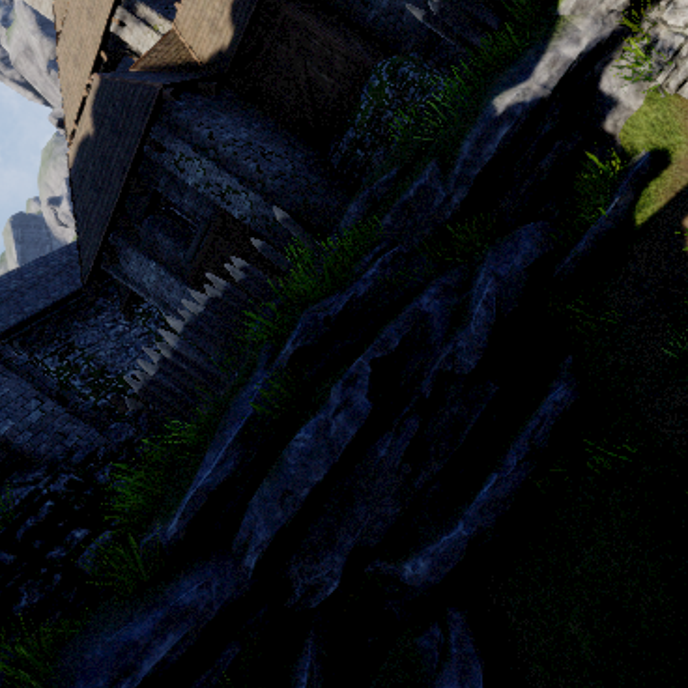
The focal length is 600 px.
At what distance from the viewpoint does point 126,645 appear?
7856mm

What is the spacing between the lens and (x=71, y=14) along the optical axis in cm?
2294

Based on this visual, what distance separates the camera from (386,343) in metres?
8.28

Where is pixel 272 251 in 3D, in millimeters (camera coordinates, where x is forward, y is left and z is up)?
(13258, 1528, 2104)

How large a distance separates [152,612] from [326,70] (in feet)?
45.2

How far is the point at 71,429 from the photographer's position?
11.6m

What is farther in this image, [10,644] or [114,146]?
[114,146]

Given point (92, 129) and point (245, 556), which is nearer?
point (245, 556)

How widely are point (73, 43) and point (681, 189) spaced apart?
23.1 metres

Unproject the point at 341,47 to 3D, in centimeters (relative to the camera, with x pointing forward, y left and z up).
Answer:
(1567, 8, 824)

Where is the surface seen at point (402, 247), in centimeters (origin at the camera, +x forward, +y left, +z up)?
(977, -100, 163)

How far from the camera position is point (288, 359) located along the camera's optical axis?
8856mm

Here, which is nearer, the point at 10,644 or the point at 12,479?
the point at 10,644

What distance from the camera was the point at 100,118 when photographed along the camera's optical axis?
1734 cm

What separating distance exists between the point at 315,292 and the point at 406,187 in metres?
2.72

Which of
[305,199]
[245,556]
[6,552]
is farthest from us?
[305,199]

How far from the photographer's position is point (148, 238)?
58.2 feet

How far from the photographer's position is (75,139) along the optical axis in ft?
61.6

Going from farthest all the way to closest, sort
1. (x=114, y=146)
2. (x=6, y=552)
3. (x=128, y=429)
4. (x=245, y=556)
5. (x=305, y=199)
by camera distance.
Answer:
(x=114, y=146)
(x=305, y=199)
(x=128, y=429)
(x=6, y=552)
(x=245, y=556)

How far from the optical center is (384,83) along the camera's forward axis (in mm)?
15164

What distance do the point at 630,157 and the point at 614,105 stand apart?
0.95m

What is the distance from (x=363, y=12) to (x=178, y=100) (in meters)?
7.31

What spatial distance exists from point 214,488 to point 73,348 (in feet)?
74.3
